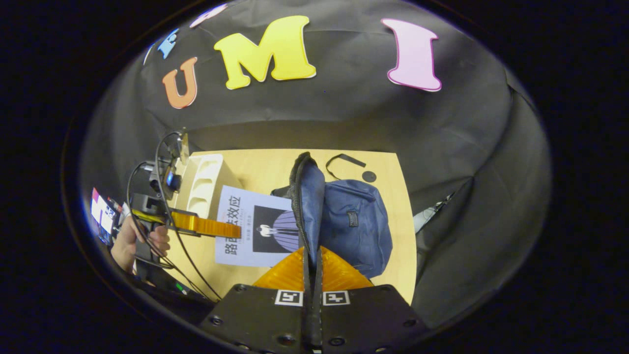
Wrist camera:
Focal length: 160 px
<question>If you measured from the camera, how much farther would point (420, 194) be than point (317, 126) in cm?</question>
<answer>18.8 cm</answer>
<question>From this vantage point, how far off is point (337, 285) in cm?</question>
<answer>7.9 cm</answer>
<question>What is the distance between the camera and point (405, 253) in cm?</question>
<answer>37.5 cm</answer>
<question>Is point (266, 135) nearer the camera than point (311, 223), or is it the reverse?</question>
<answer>point (311, 223)</answer>
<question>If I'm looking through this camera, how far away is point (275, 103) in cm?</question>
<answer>50.3 cm</answer>
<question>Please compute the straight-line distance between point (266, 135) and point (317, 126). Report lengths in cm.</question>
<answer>23.8 cm</answer>
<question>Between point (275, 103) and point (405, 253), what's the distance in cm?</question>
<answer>71.9 cm</answer>
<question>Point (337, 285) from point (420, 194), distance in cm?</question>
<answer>89.3 cm</answer>
